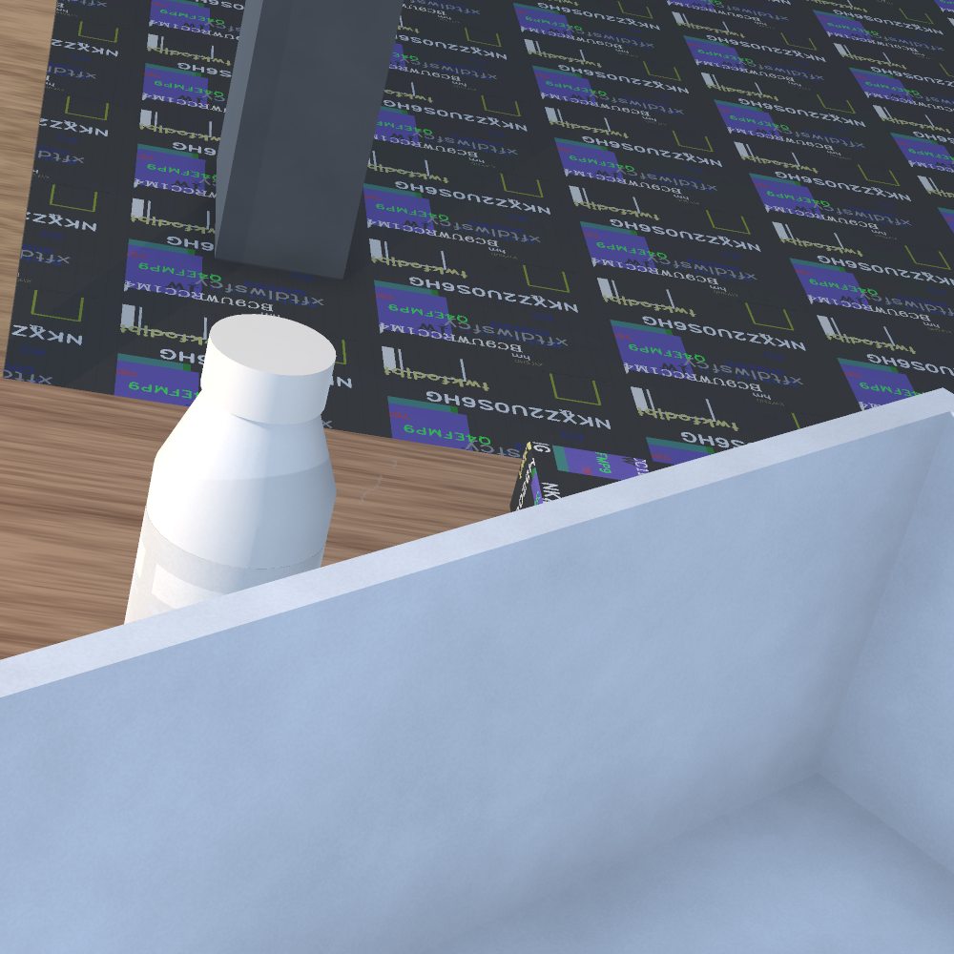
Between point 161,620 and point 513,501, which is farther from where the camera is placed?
point 513,501

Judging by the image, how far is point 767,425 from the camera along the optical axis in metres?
2.40

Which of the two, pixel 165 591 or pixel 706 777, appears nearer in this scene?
pixel 165 591

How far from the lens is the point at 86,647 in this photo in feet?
1.41

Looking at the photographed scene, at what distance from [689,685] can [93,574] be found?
18.7 cm

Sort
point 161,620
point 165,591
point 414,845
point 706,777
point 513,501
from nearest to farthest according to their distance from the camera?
1. point 161,620
2. point 414,845
3. point 165,591
4. point 706,777
5. point 513,501

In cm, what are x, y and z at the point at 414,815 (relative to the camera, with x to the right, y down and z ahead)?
(-1.4, 7.5, 52.4)

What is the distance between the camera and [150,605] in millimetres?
570

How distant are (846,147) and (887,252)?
1.155ft

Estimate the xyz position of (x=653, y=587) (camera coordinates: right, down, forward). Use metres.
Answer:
(0.041, 0.025, 0.546)

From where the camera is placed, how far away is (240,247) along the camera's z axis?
243.5 centimetres

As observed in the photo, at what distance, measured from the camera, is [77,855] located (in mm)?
447

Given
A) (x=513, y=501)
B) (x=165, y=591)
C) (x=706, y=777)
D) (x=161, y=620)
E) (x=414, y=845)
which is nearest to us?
(x=161, y=620)

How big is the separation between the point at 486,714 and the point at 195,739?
0.09 metres

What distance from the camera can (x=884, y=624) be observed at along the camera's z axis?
0.63 metres

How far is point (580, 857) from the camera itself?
1.928 feet

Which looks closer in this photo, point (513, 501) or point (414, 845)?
point (414, 845)

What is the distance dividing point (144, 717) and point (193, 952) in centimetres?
7.4

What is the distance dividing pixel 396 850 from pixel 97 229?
6.505 ft

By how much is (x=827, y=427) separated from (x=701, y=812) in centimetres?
11.2

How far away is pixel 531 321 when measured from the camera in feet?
8.16

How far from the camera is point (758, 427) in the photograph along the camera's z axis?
2.39m

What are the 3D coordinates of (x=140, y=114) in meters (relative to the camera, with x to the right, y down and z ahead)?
(-0.390, -0.420, 2.738)
